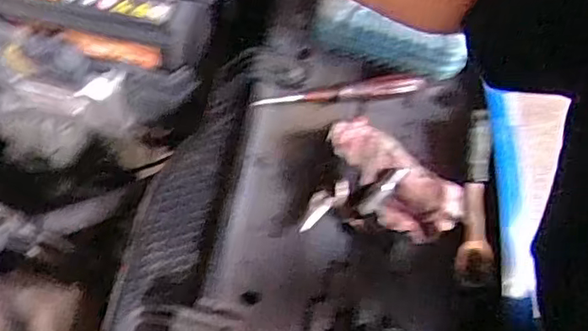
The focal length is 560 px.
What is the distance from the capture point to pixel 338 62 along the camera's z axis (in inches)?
26.60

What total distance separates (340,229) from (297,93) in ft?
0.525

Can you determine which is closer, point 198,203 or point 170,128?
point 198,203

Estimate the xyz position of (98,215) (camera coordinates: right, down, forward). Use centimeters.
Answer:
(-26.8, 6.9, 75.2)

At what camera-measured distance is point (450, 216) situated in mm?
585

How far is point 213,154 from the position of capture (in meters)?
0.622

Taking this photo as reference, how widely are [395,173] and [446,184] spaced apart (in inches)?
2.27

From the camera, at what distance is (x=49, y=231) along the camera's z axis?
2.359 feet

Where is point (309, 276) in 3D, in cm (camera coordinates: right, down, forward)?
(1.4, 10.8, 55.2)

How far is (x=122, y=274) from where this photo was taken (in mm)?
562

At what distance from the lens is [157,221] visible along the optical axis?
587mm

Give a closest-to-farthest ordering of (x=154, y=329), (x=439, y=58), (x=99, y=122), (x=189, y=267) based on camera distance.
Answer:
(x=154, y=329) < (x=189, y=267) < (x=439, y=58) < (x=99, y=122)

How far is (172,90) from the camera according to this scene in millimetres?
719

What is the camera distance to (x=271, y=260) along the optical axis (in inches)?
21.73

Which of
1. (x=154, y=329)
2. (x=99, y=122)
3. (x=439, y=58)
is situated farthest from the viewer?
(x=99, y=122)

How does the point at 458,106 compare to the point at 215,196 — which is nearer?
the point at 215,196

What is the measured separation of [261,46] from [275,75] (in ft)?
0.139

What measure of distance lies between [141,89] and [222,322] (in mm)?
342

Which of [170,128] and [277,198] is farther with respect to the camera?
[170,128]

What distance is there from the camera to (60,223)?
2.397ft

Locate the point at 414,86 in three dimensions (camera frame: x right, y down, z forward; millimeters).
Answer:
(137, -90, 661)

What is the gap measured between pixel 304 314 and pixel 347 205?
0.120 metres

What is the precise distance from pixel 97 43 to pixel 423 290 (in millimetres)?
471
